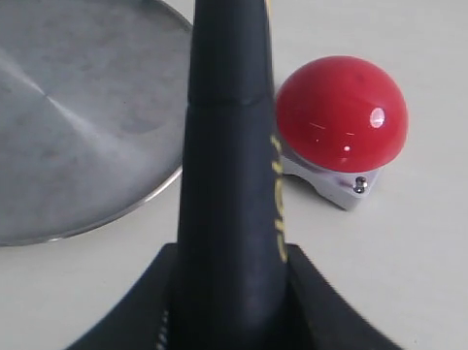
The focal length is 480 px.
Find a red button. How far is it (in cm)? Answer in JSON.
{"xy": [341, 110], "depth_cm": 31.0}
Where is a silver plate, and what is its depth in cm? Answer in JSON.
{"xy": [53, 73], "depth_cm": 40.0}
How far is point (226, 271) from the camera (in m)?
0.084
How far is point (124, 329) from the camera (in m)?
0.078
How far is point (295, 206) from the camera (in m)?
0.352
